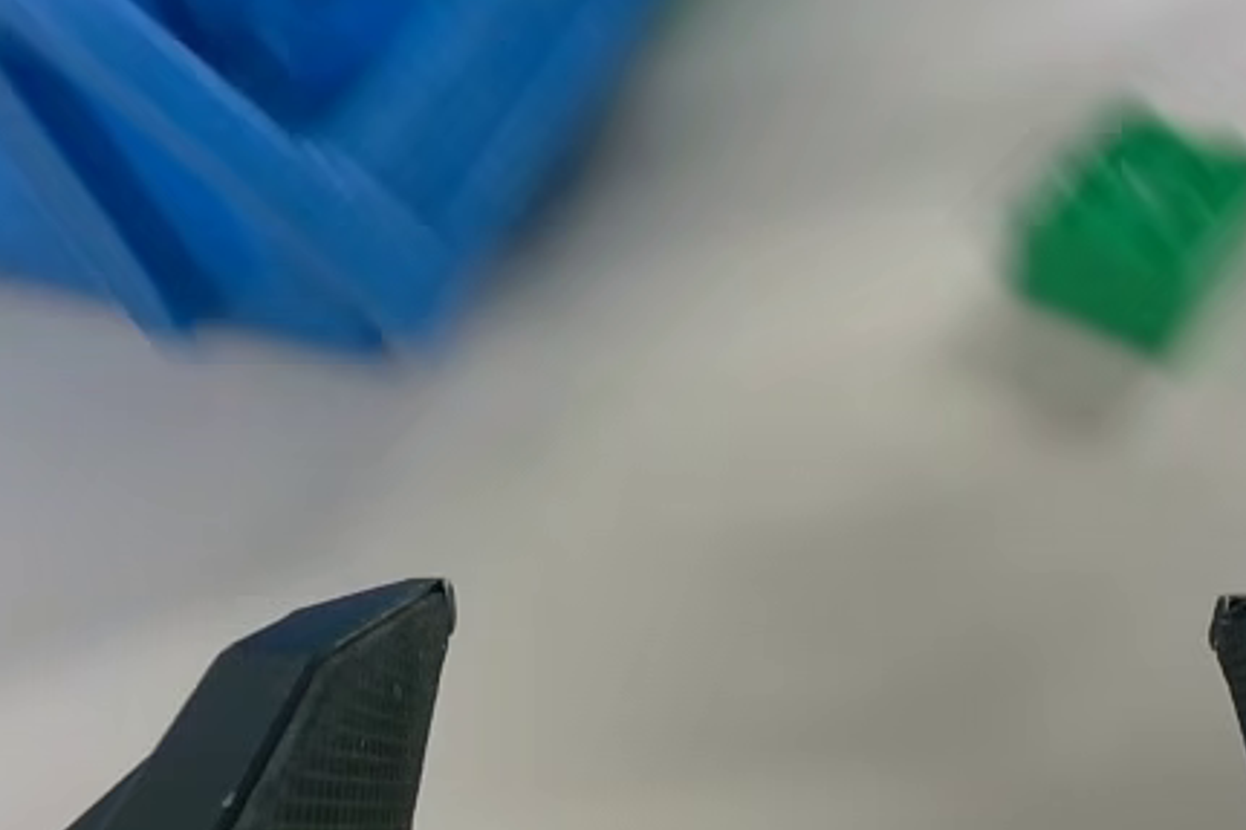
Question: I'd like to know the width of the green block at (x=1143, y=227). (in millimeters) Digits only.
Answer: 35

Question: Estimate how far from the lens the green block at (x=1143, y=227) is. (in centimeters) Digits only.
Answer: 18.7

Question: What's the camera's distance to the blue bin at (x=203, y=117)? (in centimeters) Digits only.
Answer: 17.0

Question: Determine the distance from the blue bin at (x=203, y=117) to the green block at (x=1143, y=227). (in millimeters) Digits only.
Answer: 148

